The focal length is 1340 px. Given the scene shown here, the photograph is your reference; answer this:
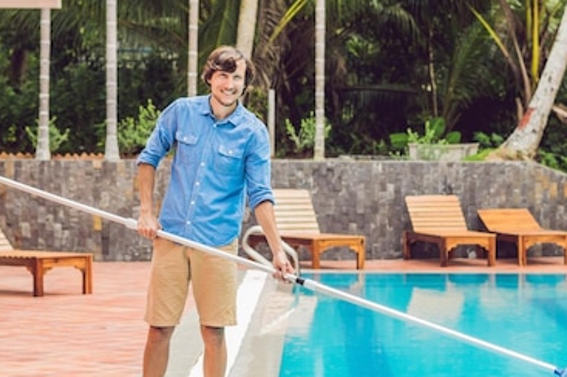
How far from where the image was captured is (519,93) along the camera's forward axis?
23.2m

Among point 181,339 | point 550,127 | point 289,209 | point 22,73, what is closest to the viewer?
point 181,339

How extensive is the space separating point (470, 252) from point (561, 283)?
10.4ft

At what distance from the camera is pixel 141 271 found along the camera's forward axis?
50.6 feet

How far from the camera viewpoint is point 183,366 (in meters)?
7.65

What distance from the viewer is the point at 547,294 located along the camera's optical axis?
1342 cm

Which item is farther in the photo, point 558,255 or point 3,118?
point 3,118

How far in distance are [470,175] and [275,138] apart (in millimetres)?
6340

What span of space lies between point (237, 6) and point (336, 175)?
15.5ft

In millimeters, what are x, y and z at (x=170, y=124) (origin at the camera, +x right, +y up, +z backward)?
(-457, 260, -5453)

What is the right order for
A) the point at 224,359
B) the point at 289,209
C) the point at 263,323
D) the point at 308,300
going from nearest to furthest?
the point at 224,359 → the point at 263,323 → the point at 308,300 → the point at 289,209

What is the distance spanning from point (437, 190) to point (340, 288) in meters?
4.16

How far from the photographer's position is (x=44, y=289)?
41.9ft

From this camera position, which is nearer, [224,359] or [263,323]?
[224,359]

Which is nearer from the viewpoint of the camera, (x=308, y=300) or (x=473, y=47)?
(x=308, y=300)

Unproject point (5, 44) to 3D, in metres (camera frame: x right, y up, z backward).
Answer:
(-5.97, 3.10, -29.04)

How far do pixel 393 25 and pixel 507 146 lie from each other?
19.8 feet

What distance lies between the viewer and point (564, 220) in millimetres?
17764

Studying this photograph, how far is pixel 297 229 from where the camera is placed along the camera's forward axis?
52.9 ft

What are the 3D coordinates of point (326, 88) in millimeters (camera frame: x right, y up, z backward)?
(804, 1849, -24848)

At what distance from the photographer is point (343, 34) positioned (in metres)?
25.1

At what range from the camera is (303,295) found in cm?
1332

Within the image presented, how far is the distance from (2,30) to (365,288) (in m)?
16.5
